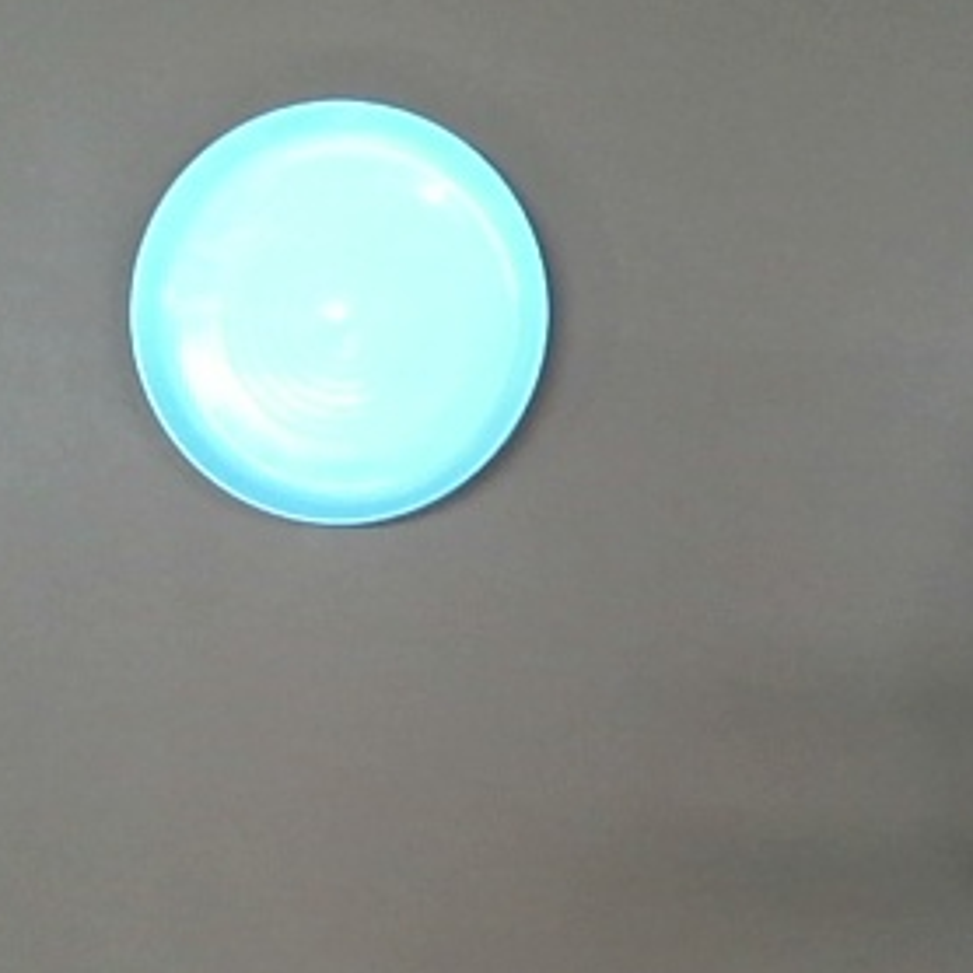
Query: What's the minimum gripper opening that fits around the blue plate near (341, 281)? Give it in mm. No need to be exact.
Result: approx. 186mm
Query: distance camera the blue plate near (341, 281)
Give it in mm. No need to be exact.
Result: approx. 612mm
